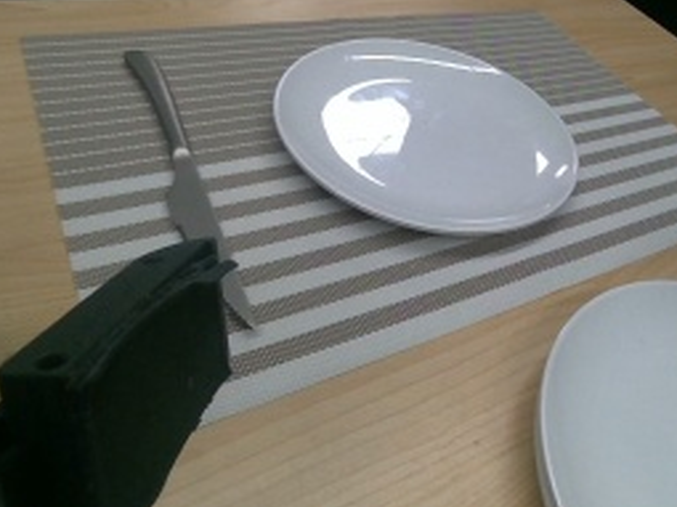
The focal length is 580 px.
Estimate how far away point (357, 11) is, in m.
0.50
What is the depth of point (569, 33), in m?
0.57
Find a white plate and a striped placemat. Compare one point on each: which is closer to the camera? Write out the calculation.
White plate: pixel (418, 128), depth ≈ 39.2 cm
Striped placemat: pixel (367, 288), depth ≈ 29.2 cm
Comparison: 29.2 < 39.2
Answer: striped placemat
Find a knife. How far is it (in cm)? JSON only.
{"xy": [187, 197], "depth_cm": 30.1}
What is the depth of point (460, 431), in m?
0.25
